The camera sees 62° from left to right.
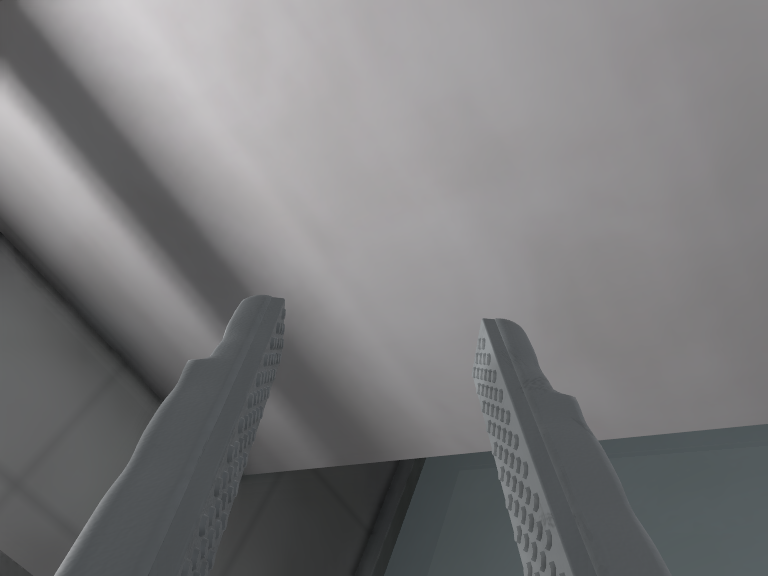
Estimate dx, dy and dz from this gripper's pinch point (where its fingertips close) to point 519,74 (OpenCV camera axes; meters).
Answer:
(0.179, -0.294, 0.666)

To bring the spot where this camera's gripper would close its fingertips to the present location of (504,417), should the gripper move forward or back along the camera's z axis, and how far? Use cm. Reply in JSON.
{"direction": "back", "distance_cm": 4.0}

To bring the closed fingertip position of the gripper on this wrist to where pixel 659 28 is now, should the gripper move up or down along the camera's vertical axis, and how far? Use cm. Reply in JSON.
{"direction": "up", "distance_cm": 31.8}

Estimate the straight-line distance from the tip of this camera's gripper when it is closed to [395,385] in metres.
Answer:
1.168

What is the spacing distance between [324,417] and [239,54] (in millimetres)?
843

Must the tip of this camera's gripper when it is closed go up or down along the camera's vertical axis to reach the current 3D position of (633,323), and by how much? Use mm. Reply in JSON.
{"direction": "down", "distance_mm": 44}

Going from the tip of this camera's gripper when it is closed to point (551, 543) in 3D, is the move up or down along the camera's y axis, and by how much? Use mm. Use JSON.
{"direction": "down", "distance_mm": 25}

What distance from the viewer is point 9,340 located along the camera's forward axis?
4.676 ft

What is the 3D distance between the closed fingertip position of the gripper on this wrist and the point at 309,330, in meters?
1.149

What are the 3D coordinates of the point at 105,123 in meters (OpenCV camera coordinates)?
(-0.502, -0.296, 1.141)

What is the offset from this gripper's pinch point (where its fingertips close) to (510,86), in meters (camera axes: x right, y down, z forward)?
(0.170, -0.282, 0.680)

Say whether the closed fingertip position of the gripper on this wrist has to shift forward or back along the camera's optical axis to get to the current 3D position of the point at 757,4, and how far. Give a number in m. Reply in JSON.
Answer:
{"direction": "forward", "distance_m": 0.530}

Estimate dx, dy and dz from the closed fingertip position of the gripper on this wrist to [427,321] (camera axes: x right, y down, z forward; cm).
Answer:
(8.1, 4.9, 100.5)

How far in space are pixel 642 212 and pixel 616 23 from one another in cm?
26.5

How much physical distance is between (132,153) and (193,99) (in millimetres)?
204

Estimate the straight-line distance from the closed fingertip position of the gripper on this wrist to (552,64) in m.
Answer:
0.742

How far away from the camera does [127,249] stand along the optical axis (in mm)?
1344

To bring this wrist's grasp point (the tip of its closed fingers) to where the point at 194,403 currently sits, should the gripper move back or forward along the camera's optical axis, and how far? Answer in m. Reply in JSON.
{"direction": "back", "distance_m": 0.056}

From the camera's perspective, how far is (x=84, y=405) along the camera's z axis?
1.525m

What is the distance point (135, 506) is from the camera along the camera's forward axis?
8.7 centimetres
